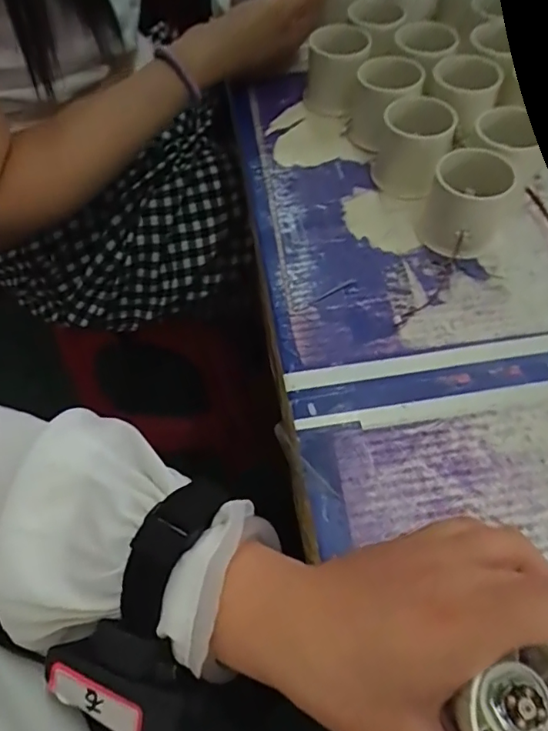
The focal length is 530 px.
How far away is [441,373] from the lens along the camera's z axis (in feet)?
1.051

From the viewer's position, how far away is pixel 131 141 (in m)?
0.480

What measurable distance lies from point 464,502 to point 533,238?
0.679 ft

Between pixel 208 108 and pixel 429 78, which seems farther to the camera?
pixel 208 108

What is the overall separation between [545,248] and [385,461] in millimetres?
200

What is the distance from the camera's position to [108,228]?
1.767 feet

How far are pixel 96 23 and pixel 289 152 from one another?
0.177 m

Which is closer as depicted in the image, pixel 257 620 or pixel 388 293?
pixel 257 620

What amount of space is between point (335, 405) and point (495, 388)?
0.312 ft

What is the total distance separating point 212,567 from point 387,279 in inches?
8.86

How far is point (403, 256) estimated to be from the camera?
372 millimetres

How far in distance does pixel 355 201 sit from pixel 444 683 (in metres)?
0.319

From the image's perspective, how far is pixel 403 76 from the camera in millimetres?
420

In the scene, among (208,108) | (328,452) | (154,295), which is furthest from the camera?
(208,108)

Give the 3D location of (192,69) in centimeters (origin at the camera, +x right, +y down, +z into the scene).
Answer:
(-6.4, -23.0, 41.3)

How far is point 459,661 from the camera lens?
188mm

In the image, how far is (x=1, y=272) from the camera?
572 mm

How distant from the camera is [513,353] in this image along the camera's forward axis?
32.5cm

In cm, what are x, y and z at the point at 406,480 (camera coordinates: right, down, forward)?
(7.2, 6.2, 28.6)

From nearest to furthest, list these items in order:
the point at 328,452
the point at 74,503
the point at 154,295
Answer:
1. the point at 74,503
2. the point at 328,452
3. the point at 154,295

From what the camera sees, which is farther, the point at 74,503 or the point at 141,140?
the point at 141,140

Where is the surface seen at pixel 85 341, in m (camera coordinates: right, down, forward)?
(-0.362, -0.046, 1.016)

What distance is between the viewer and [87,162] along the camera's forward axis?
0.472 metres
